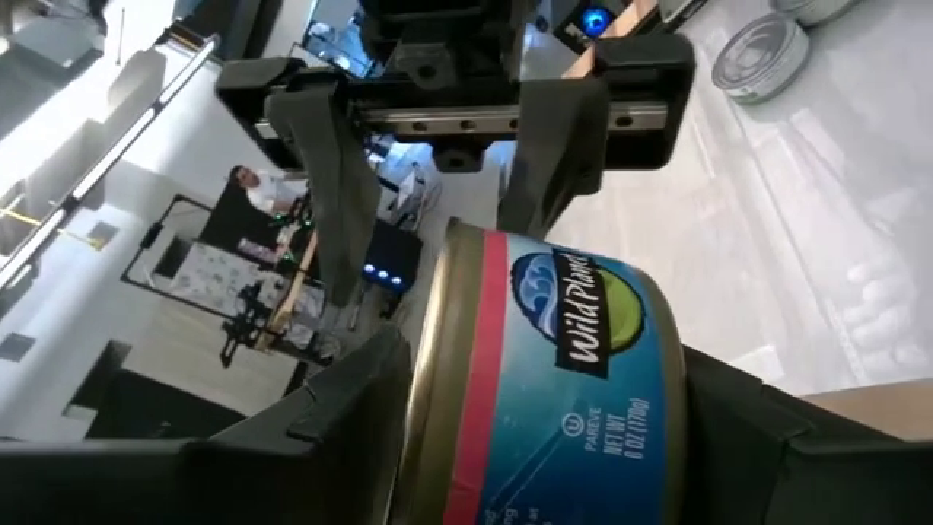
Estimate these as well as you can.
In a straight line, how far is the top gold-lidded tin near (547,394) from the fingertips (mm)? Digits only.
34

